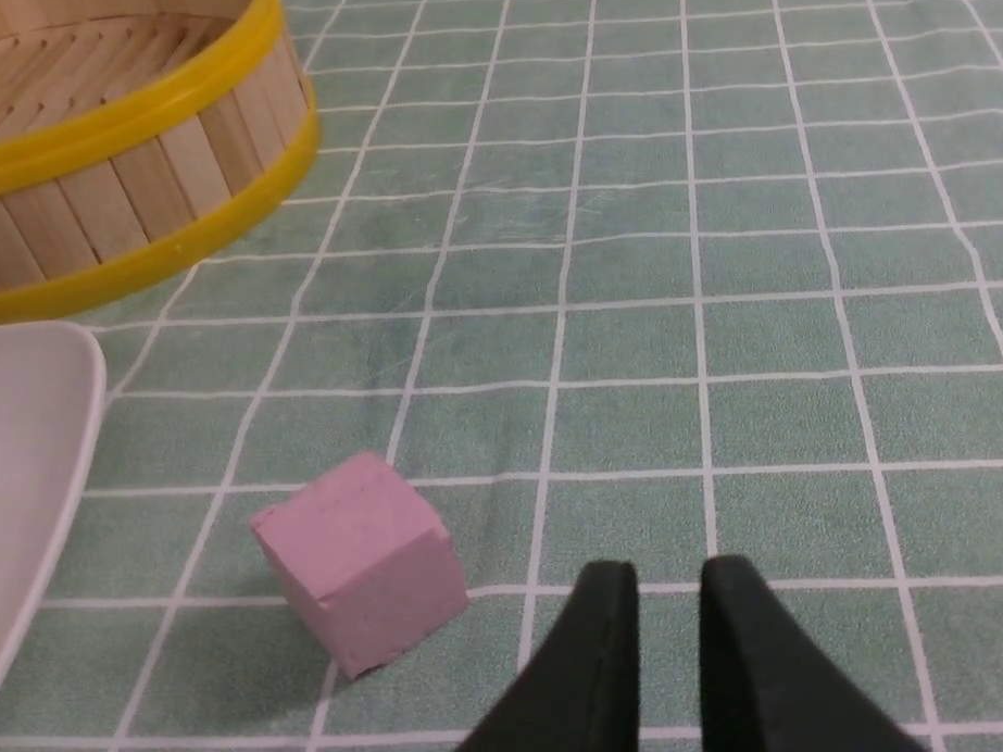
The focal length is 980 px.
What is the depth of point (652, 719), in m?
0.230
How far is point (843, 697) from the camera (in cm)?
8.3
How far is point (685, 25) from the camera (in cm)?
51.1
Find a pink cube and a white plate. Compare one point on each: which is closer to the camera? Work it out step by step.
Pink cube: pixel (359, 561), depth ≈ 22.5 cm
White plate: pixel (4, 492), depth ≈ 28.8 cm
Depths: 22.5 < 28.8
Closer to the camera: pink cube
